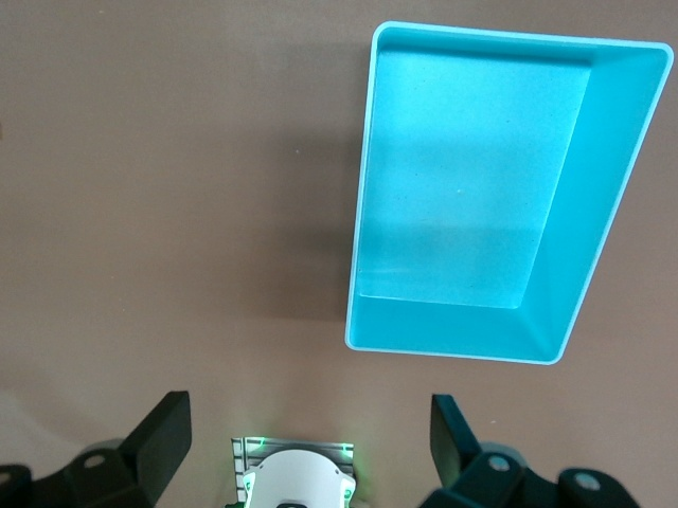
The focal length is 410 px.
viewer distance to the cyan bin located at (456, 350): 45.7 cm
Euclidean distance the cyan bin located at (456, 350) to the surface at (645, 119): 28.1 cm
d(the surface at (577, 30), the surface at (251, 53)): 32.9 cm
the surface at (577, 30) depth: 40.3 cm
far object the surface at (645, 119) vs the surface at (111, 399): the surface at (111, 399)
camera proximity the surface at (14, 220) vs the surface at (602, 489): the surface at (602, 489)
